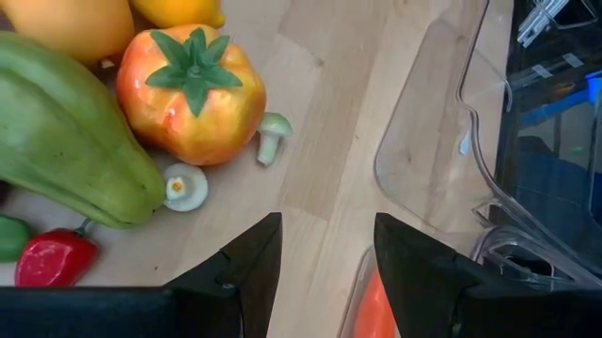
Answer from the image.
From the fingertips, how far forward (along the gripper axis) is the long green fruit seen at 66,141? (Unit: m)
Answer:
Roughly 0.025 meters
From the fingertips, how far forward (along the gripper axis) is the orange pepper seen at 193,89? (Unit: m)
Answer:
Roughly 0.062 meters
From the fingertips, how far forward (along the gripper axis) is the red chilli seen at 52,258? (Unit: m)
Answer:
Roughly 0.028 meters
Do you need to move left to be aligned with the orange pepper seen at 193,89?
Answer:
Yes
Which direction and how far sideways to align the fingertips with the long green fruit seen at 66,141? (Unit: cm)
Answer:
Left 10.9 centimeters
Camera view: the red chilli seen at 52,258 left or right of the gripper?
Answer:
Left
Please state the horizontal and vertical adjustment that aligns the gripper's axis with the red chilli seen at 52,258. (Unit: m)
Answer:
Left 0.134 meters, down 0.035 meters
